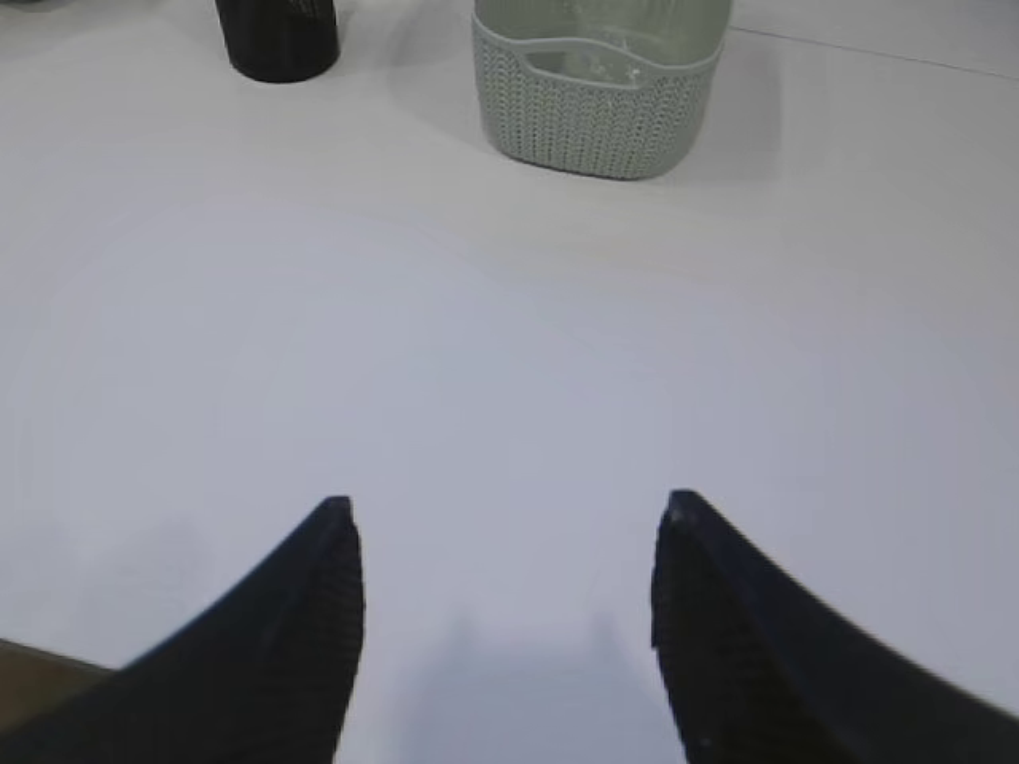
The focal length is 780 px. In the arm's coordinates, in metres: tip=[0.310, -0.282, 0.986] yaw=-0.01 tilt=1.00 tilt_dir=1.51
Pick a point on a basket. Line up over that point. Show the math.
Basket: at (593, 86)
Going straight down, the gripper lands at: (451, 720)
Error right in the image ≈ 0.073 m
Error up in the image ≈ 0.327 m
Image right, in the arm's axes = (cos(yaw), sin(yaw)) = (cos(-0.01), sin(-0.01)) = (1.000, -0.010)
Image up, in the arm's axes = (-sin(yaw), cos(yaw)) = (0.010, 1.000)
Move = error right * image right + error up * image up = 0.073 * (1.000, -0.010) + 0.327 * (0.010, 1.000) = (0.076, 0.326) m
Goal = tip + move = (0.310, -0.282) + (0.076, 0.326) = (0.386, 0.044) m
Length of the move = sqrt(0.076^2 + 0.326^2) = 0.335 m
Lined up before the move (within 0.02 m)? 0.335 >= 0.02, so no
